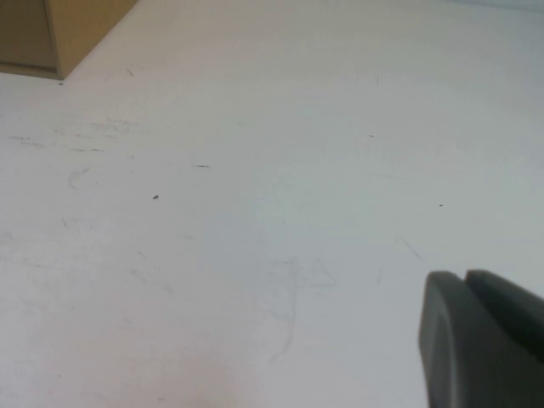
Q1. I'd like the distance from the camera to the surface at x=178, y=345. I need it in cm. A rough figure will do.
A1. 26

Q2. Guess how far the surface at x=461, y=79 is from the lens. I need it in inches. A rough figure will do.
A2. 20

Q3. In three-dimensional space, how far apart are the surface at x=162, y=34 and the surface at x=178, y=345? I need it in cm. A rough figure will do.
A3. 39

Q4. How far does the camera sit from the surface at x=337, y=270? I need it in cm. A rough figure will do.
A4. 30

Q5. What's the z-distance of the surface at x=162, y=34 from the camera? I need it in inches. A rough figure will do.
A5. 21

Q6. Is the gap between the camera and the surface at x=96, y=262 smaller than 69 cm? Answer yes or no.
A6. Yes

